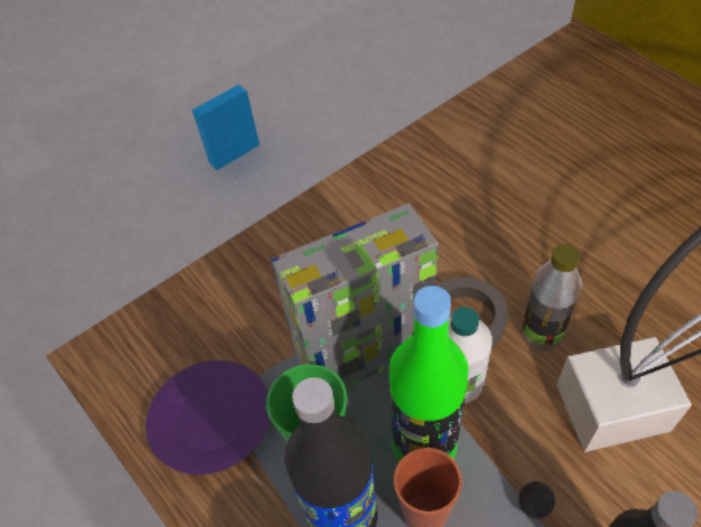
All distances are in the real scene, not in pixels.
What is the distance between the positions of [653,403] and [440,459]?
24.9 cm

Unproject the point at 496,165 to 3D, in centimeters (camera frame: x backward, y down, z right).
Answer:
(-106.5, -15.2, 22.7)

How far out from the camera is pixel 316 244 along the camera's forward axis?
713mm

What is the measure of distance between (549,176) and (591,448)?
44.4 cm

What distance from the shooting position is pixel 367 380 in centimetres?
85.3

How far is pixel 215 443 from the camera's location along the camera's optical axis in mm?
811

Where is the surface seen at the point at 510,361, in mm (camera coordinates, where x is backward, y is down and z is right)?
(-856, 124, 203)

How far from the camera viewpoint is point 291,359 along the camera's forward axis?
2.881 ft

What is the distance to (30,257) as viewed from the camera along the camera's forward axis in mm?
2232

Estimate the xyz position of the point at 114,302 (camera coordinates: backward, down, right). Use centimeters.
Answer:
(-210.3, 11.9, -70.5)

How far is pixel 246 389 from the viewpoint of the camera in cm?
84.6

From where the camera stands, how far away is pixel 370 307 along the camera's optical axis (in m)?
0.735

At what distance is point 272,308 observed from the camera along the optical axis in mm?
931

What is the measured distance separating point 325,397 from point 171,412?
389 millimetres

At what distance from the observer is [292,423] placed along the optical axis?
80.1cm
